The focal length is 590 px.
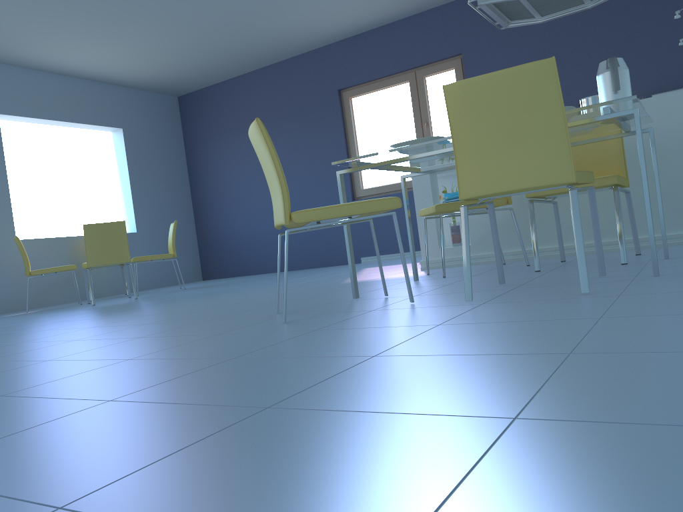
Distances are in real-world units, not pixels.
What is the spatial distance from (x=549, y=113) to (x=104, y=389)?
1418 mm

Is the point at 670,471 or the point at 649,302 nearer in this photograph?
the point at 670,471

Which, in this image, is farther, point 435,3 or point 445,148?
point 435,3

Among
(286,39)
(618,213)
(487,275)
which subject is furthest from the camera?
(286,39)

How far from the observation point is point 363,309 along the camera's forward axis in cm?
212

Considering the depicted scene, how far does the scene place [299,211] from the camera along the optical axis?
2009 millimetres

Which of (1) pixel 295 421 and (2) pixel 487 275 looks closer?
(1) pixel 295 421

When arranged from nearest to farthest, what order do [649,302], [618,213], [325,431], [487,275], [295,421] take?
[325,431] < [295,421] < [649,302] < [618,213] < [487,275]

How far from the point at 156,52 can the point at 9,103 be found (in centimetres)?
156

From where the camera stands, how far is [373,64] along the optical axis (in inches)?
252

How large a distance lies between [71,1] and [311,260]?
3593mm

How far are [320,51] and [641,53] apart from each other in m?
3.32

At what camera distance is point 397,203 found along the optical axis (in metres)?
2.06

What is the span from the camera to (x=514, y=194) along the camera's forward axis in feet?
6.36

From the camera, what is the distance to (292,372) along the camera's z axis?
46.2 inches

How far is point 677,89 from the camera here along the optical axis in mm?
4956

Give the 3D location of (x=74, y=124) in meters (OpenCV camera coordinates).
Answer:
(-3.01, -1.48, 6.66)

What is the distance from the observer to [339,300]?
8.43 ft

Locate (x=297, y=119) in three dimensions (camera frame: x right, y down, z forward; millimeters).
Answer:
(-524, -1619, 6987)

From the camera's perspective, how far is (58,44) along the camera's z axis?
5673mm

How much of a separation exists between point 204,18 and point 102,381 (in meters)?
4.91

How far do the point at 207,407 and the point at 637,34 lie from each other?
5389 mm

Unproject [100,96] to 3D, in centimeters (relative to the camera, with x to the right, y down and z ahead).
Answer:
(-282, -187, 693)
